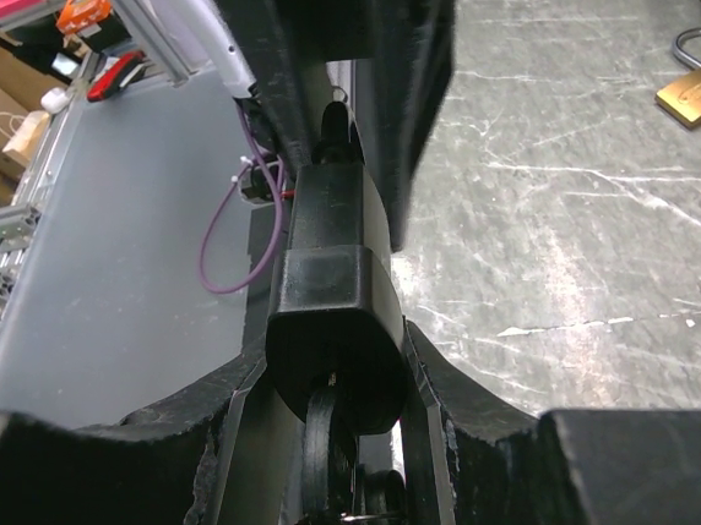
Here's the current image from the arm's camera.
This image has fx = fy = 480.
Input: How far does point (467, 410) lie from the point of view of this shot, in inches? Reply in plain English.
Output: The depth of point (467, 410) is 3.0 in.
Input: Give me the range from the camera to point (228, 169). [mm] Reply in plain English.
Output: From the viewpoint of this photo, point (228, 169) is 656 mm away.
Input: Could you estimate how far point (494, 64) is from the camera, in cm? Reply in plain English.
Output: Measured from the camera, point (494, 64) is 59.5 cm away.
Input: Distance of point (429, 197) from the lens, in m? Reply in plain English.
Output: The estimated depth of point (429, 197) from the camera is 0.529 m.
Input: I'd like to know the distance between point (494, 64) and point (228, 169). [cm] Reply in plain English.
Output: The estimated distance from point (228, 169) to point (494, 64) is 36.9 cm.
